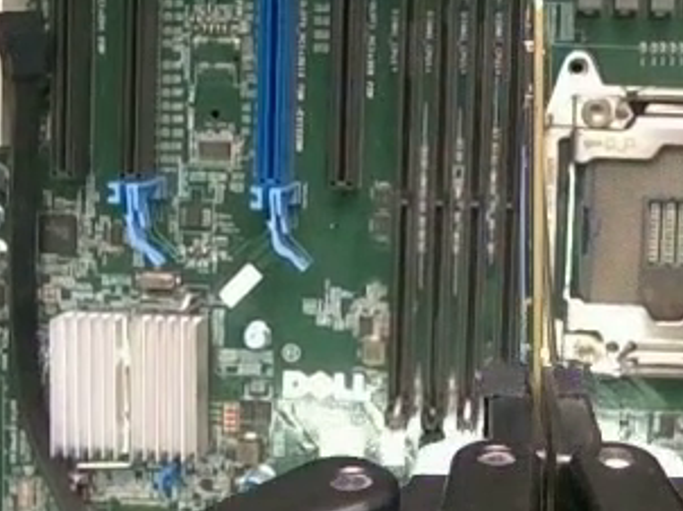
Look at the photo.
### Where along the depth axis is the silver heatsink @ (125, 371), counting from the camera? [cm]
26.2cm.

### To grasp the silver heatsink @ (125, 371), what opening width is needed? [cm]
4.6cm.

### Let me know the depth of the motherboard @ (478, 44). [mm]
260mm.

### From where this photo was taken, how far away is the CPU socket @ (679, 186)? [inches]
10.2in.

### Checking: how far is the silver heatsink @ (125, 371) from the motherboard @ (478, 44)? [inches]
5.6in.

